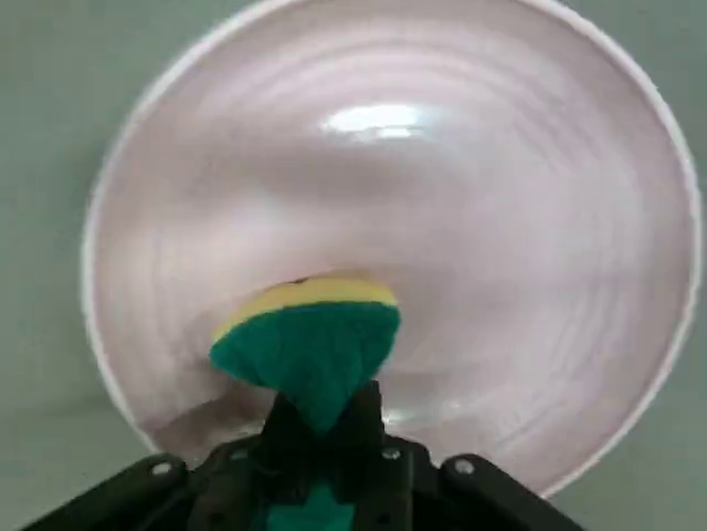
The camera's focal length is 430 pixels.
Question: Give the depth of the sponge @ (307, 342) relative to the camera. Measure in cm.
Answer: 13.2 cm.

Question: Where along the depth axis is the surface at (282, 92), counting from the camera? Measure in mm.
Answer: 129 mm.

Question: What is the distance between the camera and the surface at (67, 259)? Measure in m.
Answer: 0.150 m.

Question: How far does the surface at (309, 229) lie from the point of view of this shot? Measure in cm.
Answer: 14.8 cm.

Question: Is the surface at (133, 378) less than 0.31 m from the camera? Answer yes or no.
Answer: Yes.

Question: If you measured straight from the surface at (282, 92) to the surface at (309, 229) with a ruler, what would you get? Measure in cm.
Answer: 4.5 cm.

